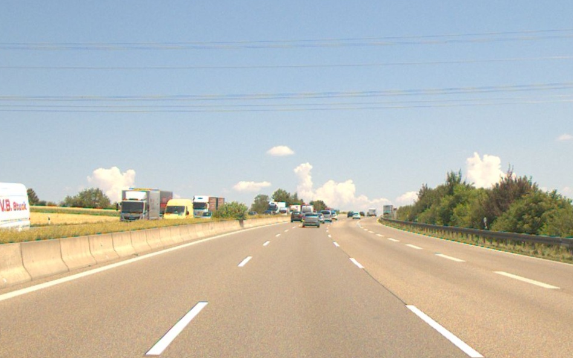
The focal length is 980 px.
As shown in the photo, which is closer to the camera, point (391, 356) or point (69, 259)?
point (391, 356)

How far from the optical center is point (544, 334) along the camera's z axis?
12857 mm

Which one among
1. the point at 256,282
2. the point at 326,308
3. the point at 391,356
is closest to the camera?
the point at 391,356

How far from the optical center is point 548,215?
54694 mm

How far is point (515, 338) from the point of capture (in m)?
12.3

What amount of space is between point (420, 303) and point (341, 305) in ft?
5.14

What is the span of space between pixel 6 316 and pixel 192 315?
270 cm

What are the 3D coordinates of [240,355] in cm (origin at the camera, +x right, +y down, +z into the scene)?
(-50, 183, 1059)

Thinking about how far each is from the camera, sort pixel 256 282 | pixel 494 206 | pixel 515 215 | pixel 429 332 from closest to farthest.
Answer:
pixel 429 332 → pixel 256 282 → pixel 515 215 → pixel 494 206

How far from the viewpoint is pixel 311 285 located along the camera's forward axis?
21231 mm

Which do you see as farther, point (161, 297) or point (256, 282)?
point (256, 282)

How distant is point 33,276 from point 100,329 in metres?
9.36

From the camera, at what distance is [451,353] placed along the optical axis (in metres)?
11.0

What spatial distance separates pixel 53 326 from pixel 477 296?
29.4 ft

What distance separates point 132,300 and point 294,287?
4.54 meters

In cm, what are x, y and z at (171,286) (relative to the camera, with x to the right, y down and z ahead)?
(-240, 216, 2053)

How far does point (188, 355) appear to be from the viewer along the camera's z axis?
10.6 meters

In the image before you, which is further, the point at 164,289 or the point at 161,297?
the point at 164,289

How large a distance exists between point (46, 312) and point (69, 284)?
19.7ft

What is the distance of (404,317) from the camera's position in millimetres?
14710

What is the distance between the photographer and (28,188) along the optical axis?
132 feet

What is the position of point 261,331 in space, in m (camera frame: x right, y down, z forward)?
(-0.33, 1.92, 12.89)

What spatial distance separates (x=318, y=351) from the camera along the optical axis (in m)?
11.0
